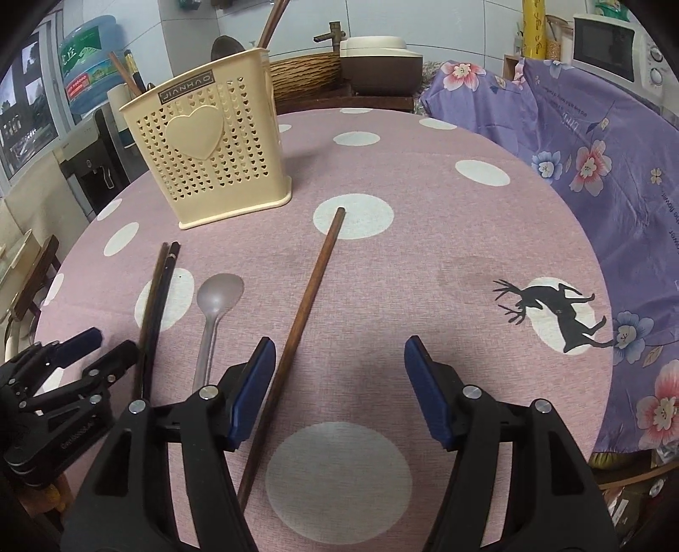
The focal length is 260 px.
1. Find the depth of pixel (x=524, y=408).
0.064 m, roughly.
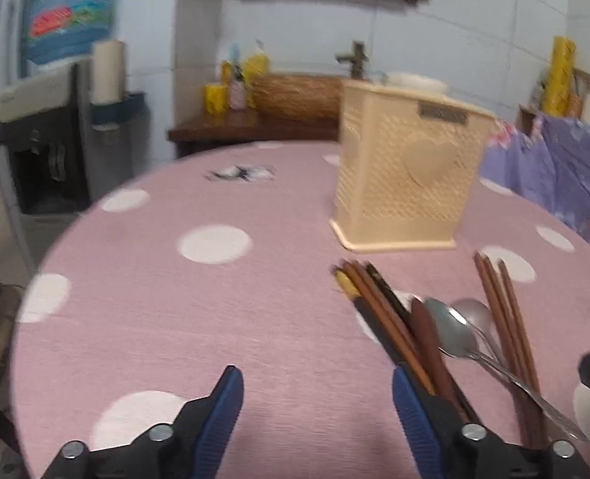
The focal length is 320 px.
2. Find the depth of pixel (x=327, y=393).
0.172 m, roughly.
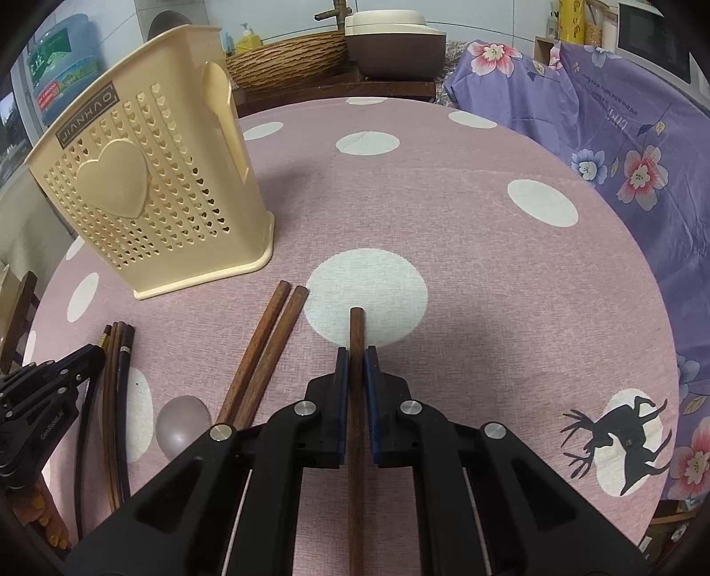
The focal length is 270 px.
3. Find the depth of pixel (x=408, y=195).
0.206 m, roughly.
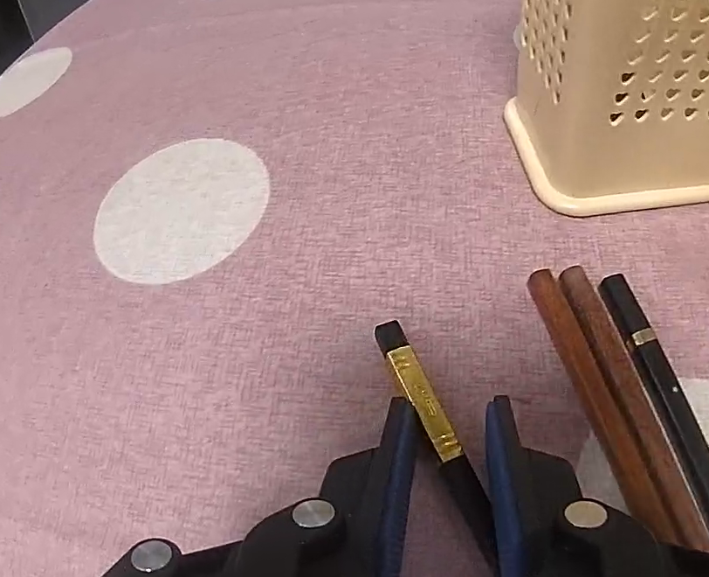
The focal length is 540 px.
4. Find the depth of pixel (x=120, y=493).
0.129 m, roughly.
